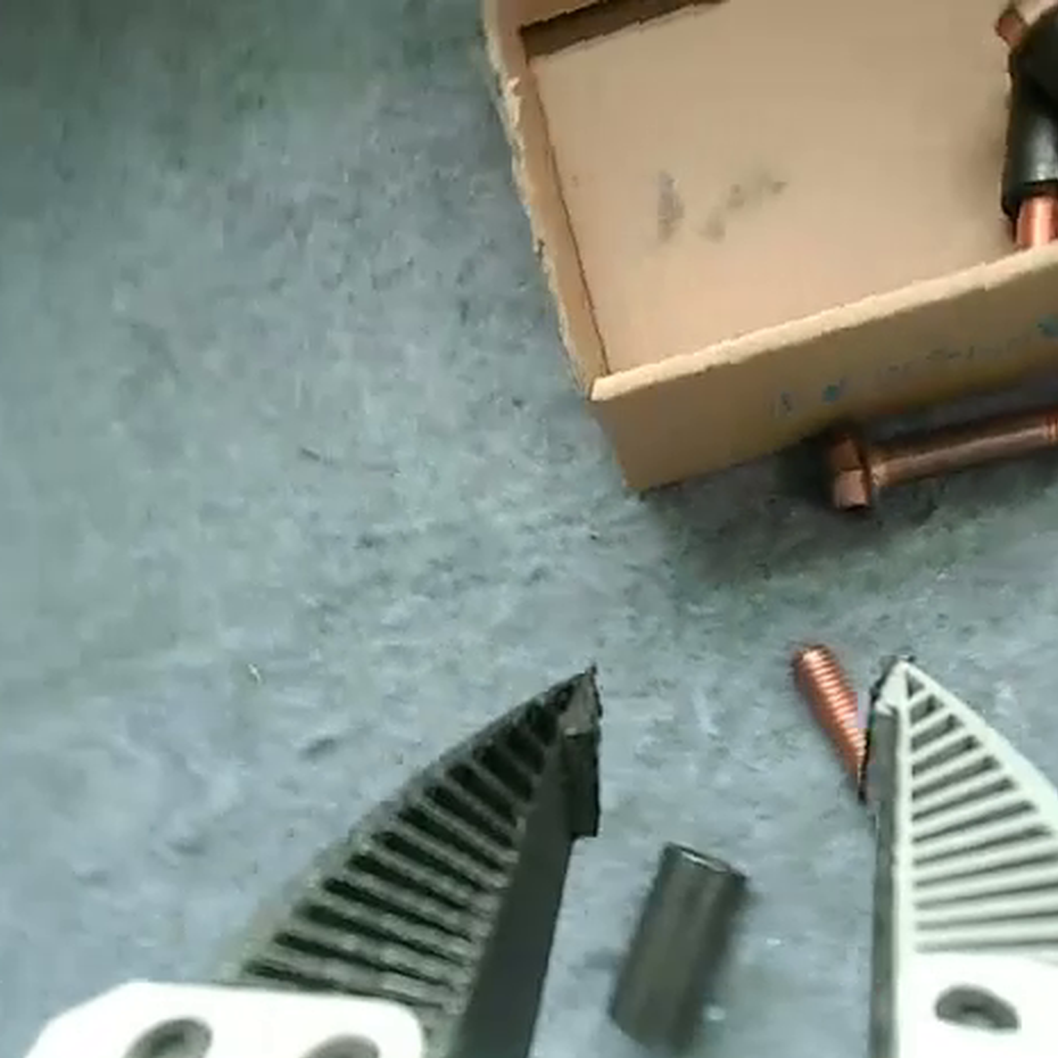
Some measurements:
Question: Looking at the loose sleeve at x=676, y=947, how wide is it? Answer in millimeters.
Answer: 17 mm

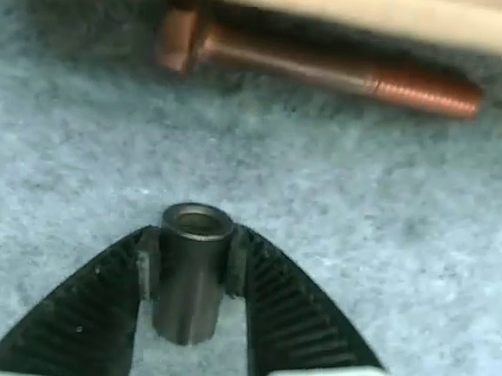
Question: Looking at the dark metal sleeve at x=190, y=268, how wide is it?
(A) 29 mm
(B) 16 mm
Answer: (B)

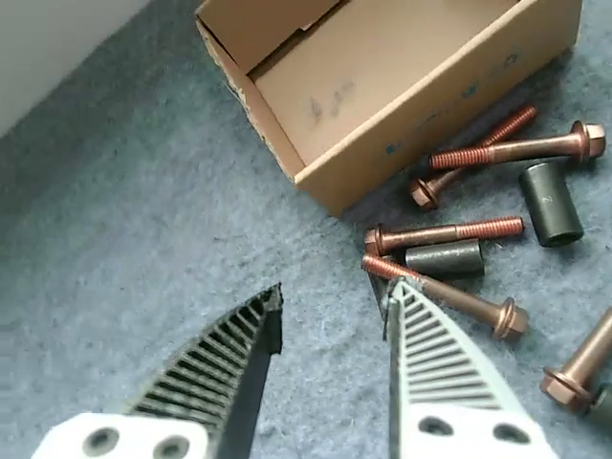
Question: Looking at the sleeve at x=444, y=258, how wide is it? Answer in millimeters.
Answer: 15 mm

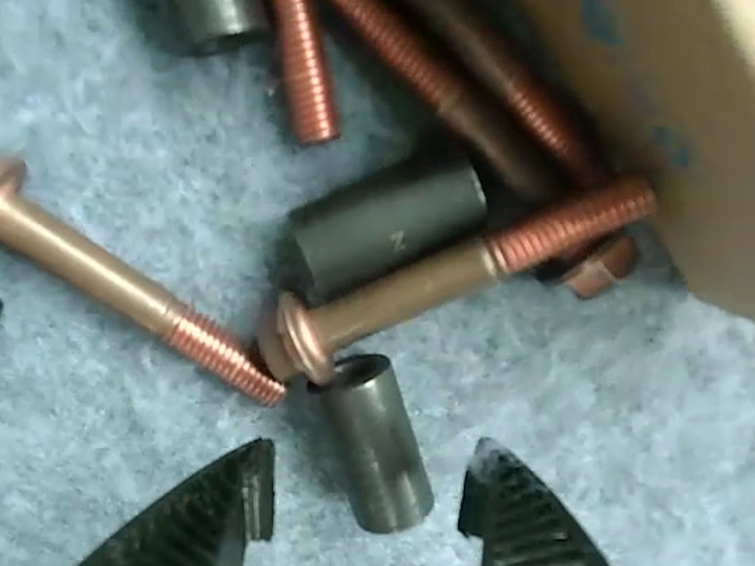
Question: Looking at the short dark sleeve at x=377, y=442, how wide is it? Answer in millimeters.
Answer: 15 mm

